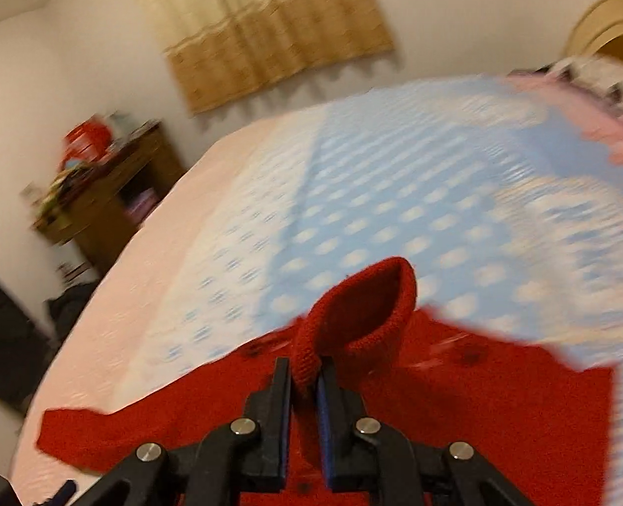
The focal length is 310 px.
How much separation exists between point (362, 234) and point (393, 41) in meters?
1.822

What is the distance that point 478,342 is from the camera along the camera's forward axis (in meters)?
0.272

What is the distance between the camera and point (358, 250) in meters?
0.449

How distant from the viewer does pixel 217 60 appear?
1774mm

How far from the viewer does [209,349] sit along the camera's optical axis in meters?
0.400

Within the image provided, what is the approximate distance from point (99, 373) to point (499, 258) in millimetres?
668

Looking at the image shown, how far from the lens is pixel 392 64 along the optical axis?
1.724m

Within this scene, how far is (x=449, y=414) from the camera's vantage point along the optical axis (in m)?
0.225

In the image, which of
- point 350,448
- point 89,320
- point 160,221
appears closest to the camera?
point 350,448

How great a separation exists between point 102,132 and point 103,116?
16.9 centimetres

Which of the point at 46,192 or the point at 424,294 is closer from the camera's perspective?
the point at 424,294

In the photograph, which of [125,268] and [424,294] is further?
[125,268]

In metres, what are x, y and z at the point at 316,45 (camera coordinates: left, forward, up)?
(-0.045, 1.661, 1.361)

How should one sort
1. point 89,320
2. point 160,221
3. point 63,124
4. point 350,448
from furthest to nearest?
1. point 63,124
2. point 160,221
3. point 89,320
4. point 350,448

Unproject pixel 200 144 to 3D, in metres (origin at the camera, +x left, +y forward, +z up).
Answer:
(0.899, 2.307, 0.919)

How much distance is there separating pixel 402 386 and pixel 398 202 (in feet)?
1.060

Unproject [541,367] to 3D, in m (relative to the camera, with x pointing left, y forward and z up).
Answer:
(-0.224, 0.219, -0.101)

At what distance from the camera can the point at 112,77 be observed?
1879 mm

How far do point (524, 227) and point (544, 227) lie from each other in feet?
0.114

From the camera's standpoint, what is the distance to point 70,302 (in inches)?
58.22

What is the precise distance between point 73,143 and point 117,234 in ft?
3.147

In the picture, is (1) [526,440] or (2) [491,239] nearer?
(1) [526,440]

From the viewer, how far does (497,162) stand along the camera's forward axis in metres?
0.497
